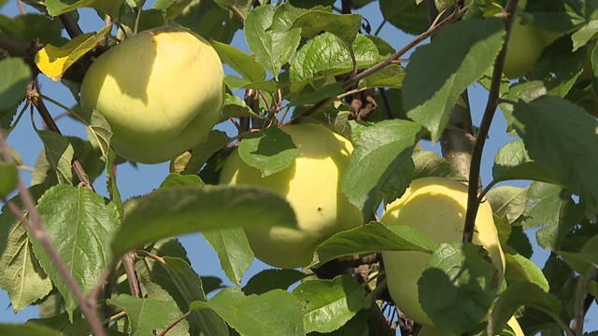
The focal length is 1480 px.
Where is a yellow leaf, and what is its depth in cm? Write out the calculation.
Pixel: (66, 53)
Opposite edges: (39, 69), (111, 27)
Apparent size = sqrt((111 - 39)**2 + (69 - 27)**2) = 83 px
Physical size ~ 4.9 cm
Distance from the camera = focal length * physical size / apparent size = 1480 * 4.9 / 83 = 87.4 cm
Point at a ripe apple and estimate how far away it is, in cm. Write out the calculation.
Pixel: (440, 226)
Opposite edges: (395, 302), (461, 183)
Apparent size = sqrt((461 - 395)**2 + (302 - 183)**2) = 136 px
Physical size ~ 8.2 cm
Distance from the camera = focal length * physical size / apparent size = 1480 * 8.2 / 136 = 89.2 cm
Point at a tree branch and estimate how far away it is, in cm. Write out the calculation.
Pixel: (383, 63)
Opposite edges: (288, 122), (463, 10)
Apparent size = sqrt((463 - 288)**2 + (122 - 10)**2) = 208 px
Physical size ~ 12.3 cm
Distance from the camera = focal length * physical size / apparent size = 1480 * 12.3 / 208 = 87.5 cm
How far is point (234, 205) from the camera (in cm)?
56.5
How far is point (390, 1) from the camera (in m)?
1.116
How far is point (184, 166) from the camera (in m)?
0.983
